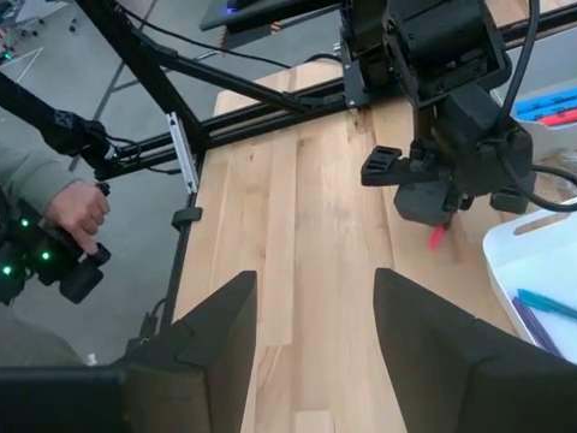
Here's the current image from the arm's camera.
I need to know if the point at <289, 55> is closer than 5 metres to the camera.
Yep
I need to know if the point at <397, 340> is closer than 0.059 metres to the camera.
Nope
I need to know if the point at <114, 25> is closer than 1 metre to the camera.
Yep
I need to know if the point at <462, 253> is closer than 0.2 metres to the camera.
Nope
I need to know if the point at <360, 359> is closer than 0.7 metres to the camera.
Yep
I need to know if the point at <482, 271> is closer than 0.6 metres to the camera.
Yep
What distance is the point at <114, 90> from the camera at? A rough figure will do. Reply in plain English.
The camera depth at the point at <114, 90> is 3.12 metres.
